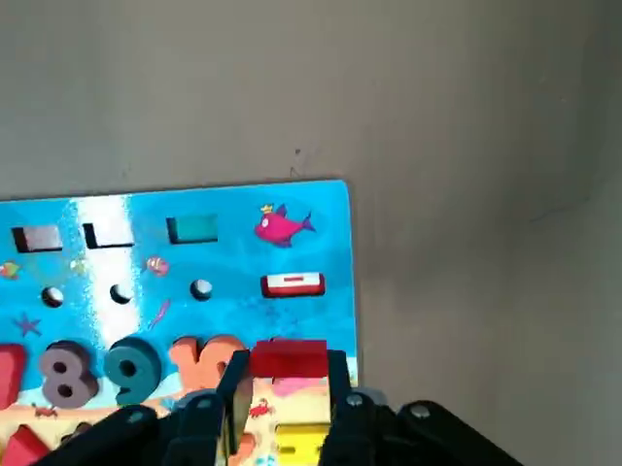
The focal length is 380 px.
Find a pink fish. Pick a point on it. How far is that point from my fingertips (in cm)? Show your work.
Where the fingertips would meet: pixel (291, 366), depth ≈ 15.6 cm
Pink fish: pixel (284, 226), depth ≈ 19.0 cm
Ahead = object depth - fingertip depth = 19.0 - 15.6 = 3.4 cm
Right of the fingertips ≈ -0.6 cm
Down from the fingertips ≈ -5.9 cm
Distance = √(ahead² + right² + down²) = √(3.4² + (-0.6)² + (-5.9)²) = 6.8 cm
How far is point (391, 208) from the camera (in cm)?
18.9
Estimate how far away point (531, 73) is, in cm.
17.2
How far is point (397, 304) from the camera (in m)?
0.202
